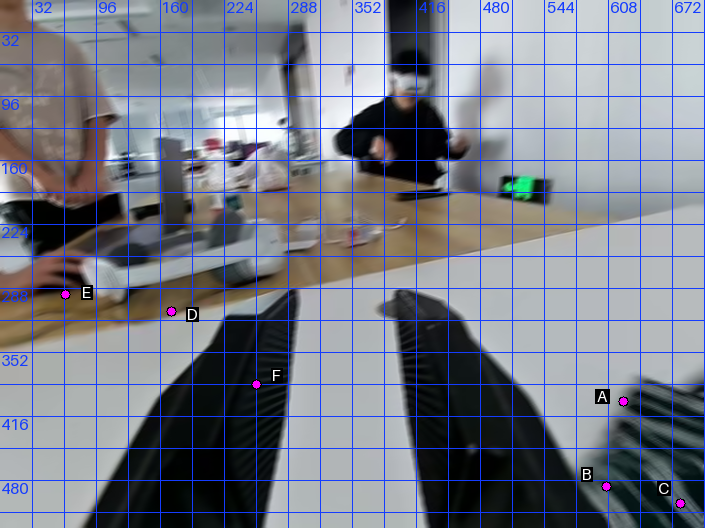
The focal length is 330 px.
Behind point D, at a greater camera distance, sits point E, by 0.086 m.
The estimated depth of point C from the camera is 0.181 m.
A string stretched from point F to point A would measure 0.297 m.
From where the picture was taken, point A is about 0.251 m away.
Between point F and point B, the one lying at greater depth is point B.
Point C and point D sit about 0.514 m from each other.
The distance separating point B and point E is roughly 0.710 m.
